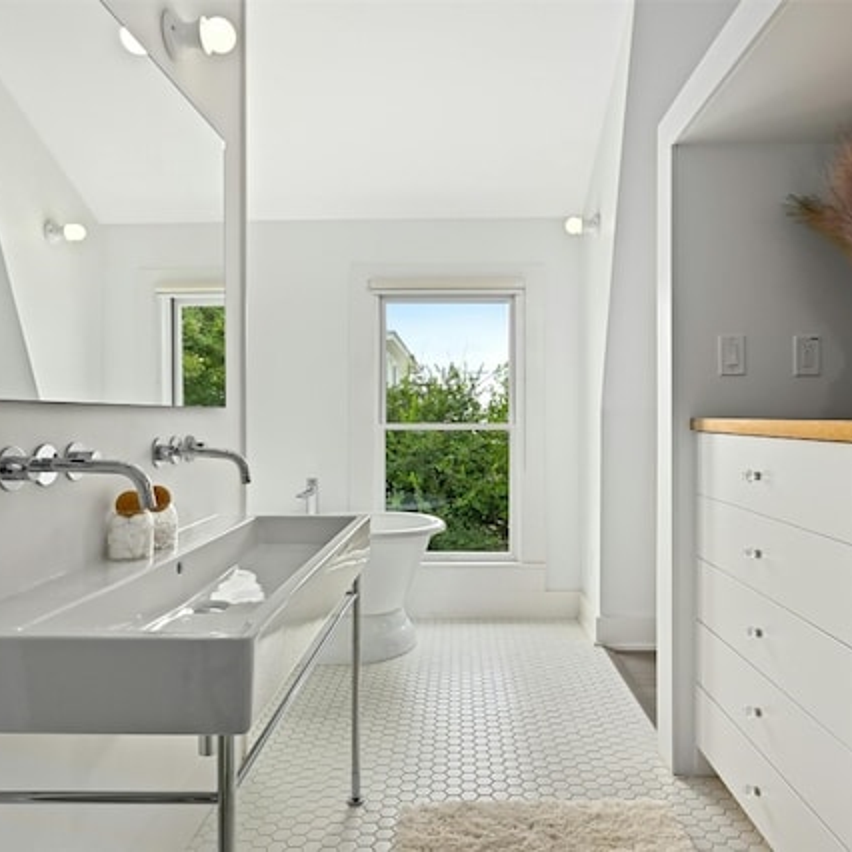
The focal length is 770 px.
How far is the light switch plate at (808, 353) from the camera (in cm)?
227.5
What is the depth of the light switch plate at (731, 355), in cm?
229.3
